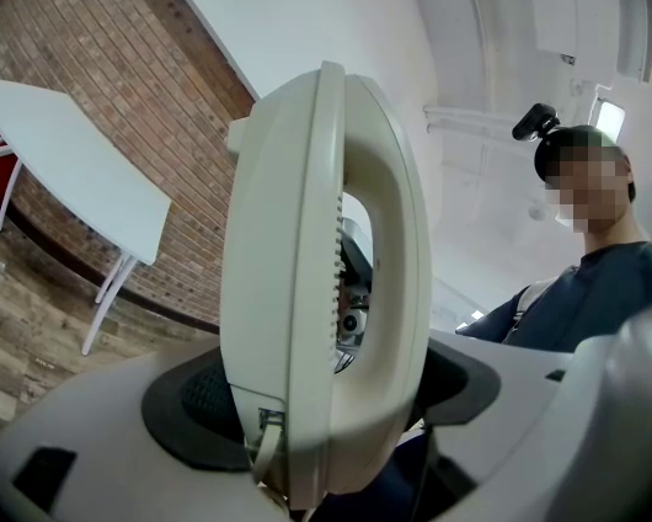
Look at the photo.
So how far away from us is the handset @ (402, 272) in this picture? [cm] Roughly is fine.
roughly 8 centimetres

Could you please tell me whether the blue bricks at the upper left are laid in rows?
Yes, but they're reddish-brown, not blue.

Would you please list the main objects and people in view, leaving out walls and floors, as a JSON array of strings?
["telephone", "table", "person"]

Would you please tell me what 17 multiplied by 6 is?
102

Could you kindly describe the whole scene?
A cream-coloured telephone fills the middle of this wide-angle indoor view, close to the camera. A person in a dark top and a cap is on the right, against pale walls and ceiling. On the left, a white table stands near brickwork and a wood-look floor.

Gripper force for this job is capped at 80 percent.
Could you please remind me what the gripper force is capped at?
80 percent

